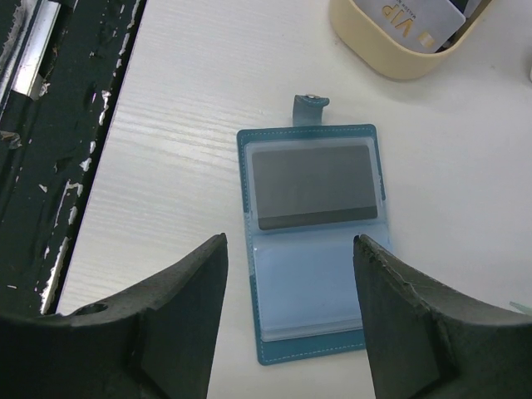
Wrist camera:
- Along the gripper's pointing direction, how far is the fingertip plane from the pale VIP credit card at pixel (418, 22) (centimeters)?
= 20.1
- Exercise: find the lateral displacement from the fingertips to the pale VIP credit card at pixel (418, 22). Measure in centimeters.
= 9.9 right
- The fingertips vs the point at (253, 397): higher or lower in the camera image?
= higher
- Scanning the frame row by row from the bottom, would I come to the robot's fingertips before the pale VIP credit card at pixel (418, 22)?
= yes
